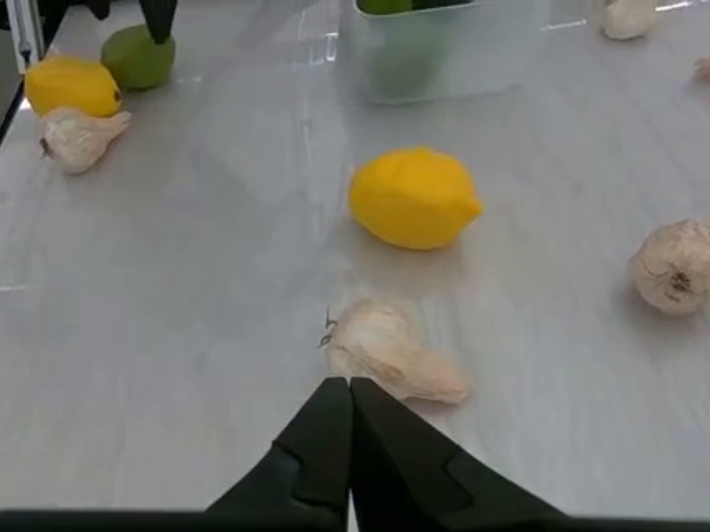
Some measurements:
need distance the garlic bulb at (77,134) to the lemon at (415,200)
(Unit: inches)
8.7in

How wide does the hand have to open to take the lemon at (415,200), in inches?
2.5in

